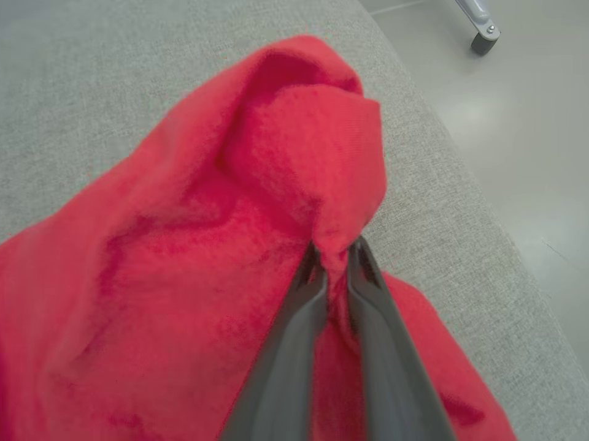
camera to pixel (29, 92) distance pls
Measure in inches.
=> around 7.3 inches
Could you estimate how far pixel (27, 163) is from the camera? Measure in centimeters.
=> around 17.0 centimeters
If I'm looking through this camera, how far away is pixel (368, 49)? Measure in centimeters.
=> around 20.7 centimeters
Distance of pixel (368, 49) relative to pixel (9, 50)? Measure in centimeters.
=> around 23.2 centimeters
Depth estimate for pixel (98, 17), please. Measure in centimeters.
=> around 20.7 centimeters
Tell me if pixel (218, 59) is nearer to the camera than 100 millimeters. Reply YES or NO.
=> NO
